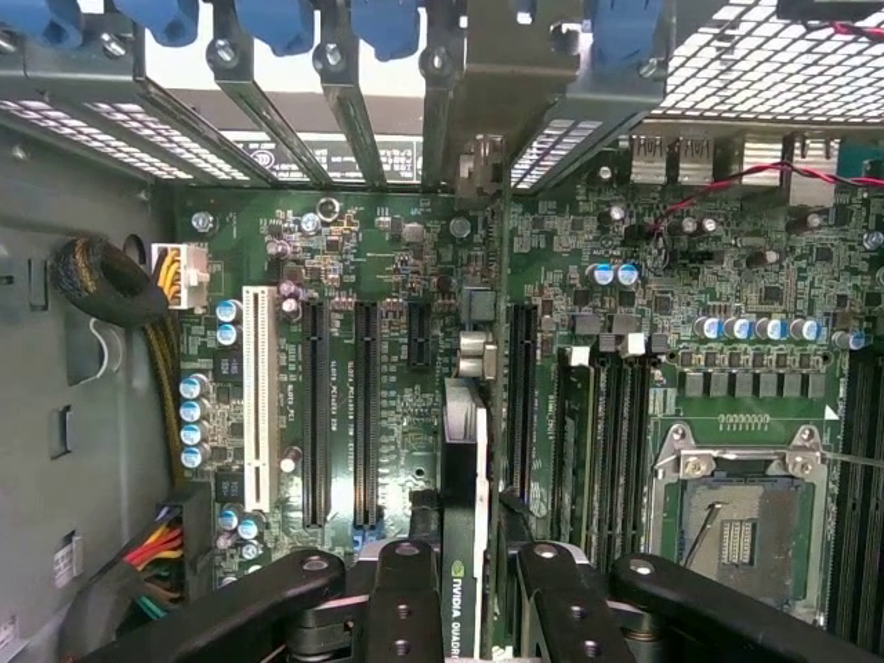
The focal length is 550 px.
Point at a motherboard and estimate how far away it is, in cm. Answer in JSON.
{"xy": [655, 355], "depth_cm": 20.7}
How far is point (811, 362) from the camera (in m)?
0.224
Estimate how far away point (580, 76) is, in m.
0.105
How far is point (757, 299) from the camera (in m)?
0.222
